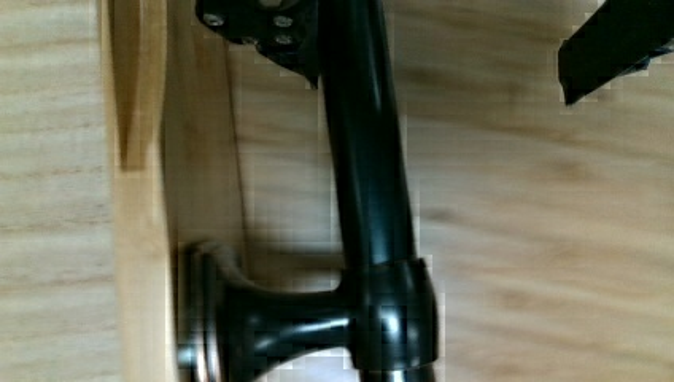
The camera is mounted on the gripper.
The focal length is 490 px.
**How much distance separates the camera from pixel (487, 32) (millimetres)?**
The depth is 225 mm.

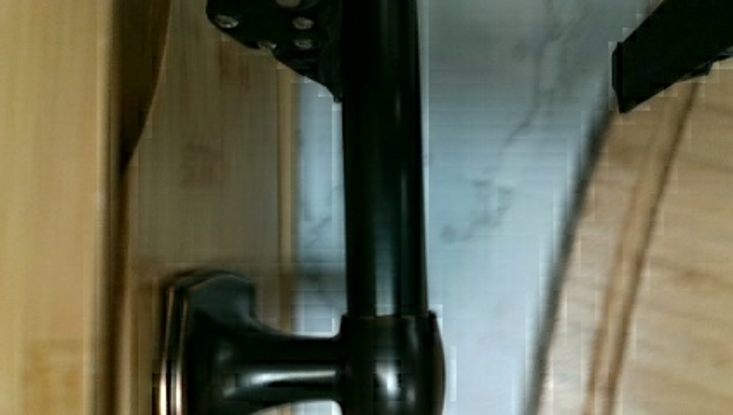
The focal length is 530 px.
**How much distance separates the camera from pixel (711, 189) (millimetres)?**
The depth is 191 mm.

